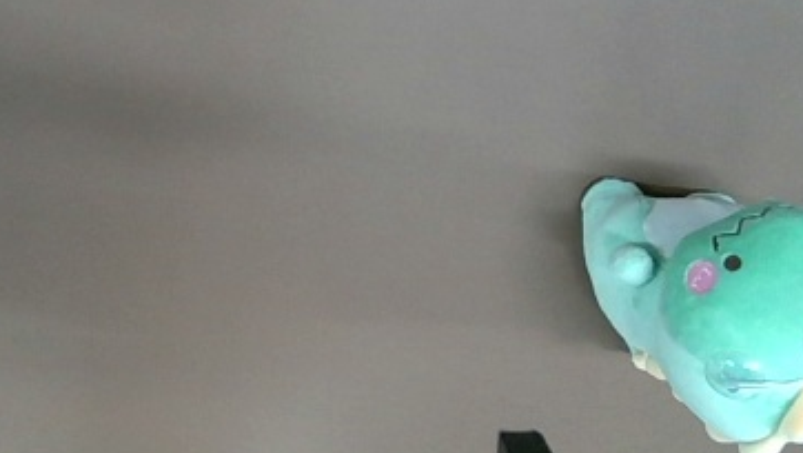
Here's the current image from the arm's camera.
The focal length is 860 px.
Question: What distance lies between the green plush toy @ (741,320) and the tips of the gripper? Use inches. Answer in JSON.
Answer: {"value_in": 13.1}

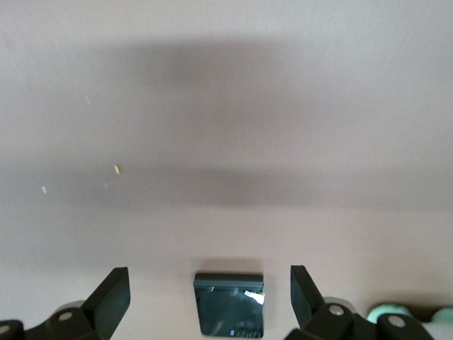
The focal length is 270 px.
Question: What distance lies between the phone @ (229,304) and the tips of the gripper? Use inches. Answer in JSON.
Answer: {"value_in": 5.8}

